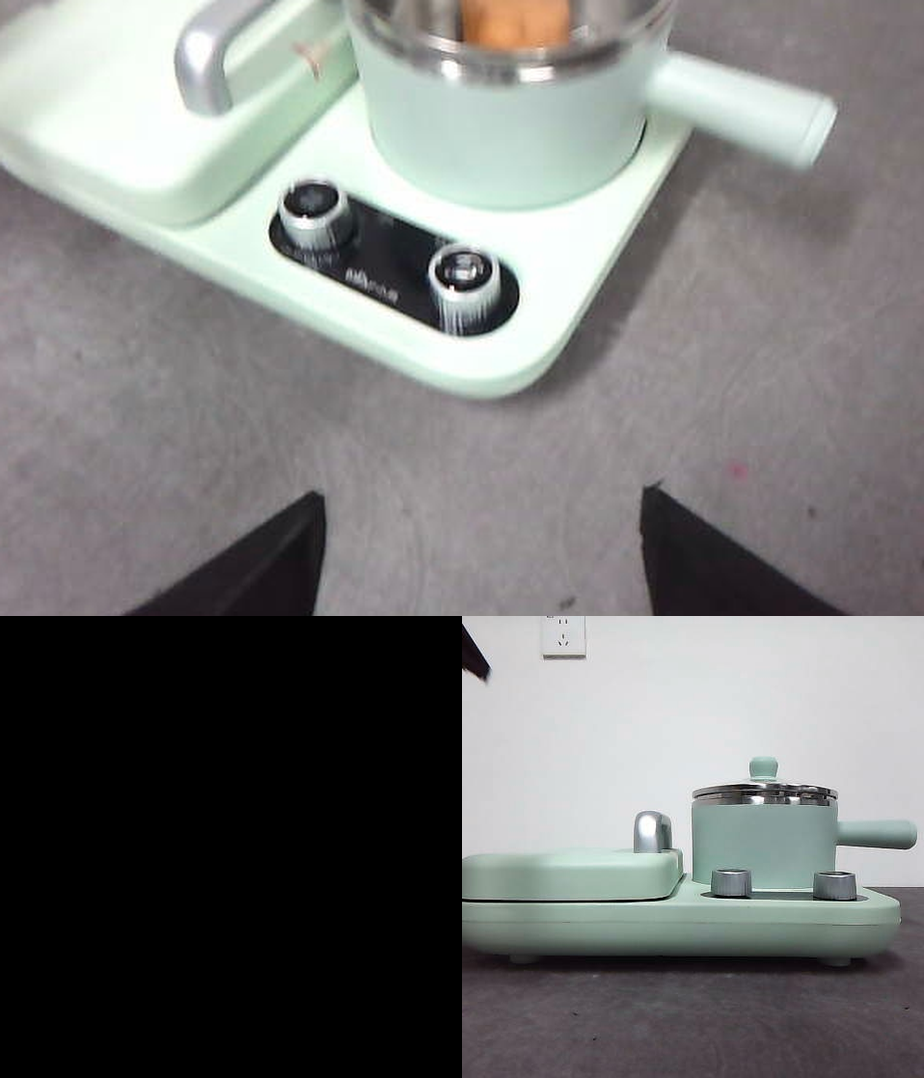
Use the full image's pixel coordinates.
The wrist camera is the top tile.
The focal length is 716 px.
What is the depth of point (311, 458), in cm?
35.6
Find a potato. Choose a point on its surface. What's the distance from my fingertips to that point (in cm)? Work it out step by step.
Where the fingertips would meet: pixel (485, 513), depth ≈ 12.3 cm
Potato: pixel (514, 5), depth ≈ 32.8 cm
Ahead = object depth - fingertip depth = 32.8 - 12.3 = 20.5 cm
Right of the fingertips ≈ 1.5 cm
Down from the fingertips ≈ -18.3 cm
Straight-line distance = sqrt(ahead^2 + right^2 + down^2) = sqrt(20.5^2 + 1.5^2 + (-18.3)^2) = 27.5 cm
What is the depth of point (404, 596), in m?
0.321
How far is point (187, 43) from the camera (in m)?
0.337
